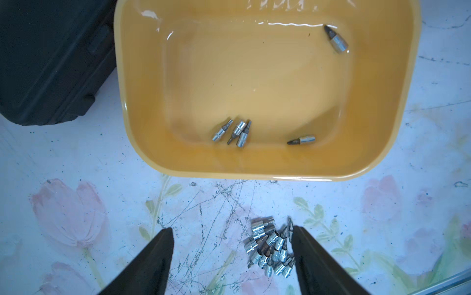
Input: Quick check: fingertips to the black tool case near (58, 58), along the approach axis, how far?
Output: The fingertips would draw level with the black tool case after a forward move of 96 mm.
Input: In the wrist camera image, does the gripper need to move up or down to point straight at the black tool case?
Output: From the wrist cam's viewpoint, getting the tool on the black tool case means going up.
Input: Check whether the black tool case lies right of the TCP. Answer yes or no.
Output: no
